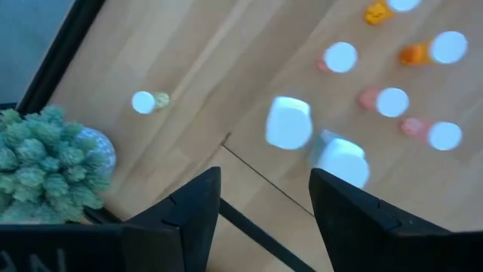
1. How far must the fingertips go to be at the small cream bottle seen at (x=151, y=101)?
0.233 meters
